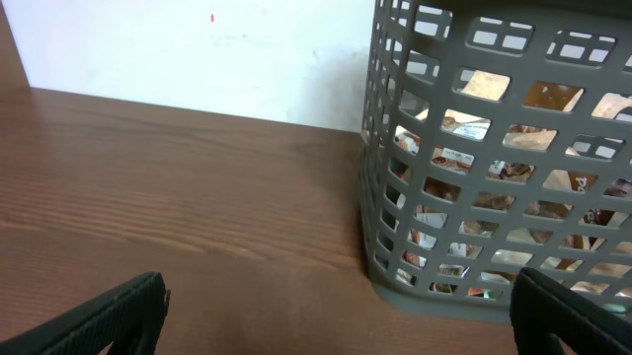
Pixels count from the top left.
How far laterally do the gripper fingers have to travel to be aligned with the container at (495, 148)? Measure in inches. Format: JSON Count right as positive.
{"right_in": 3.9}
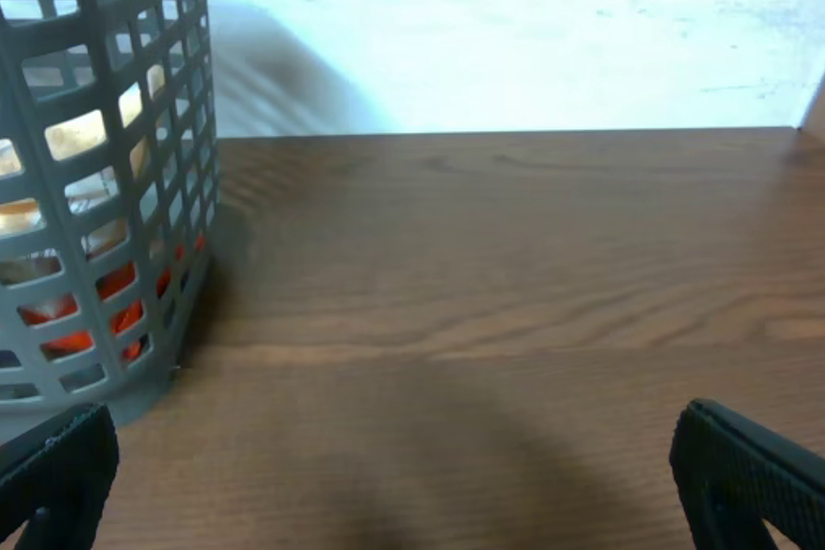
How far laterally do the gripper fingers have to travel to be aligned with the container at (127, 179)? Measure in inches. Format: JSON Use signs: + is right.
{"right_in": -4.4}
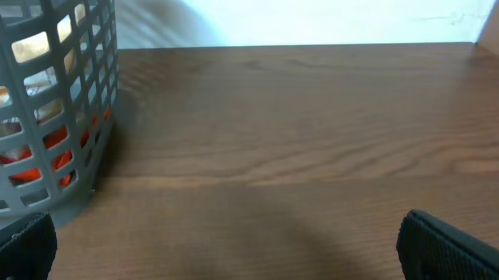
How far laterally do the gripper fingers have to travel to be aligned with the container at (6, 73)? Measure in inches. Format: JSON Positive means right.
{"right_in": -4.9}
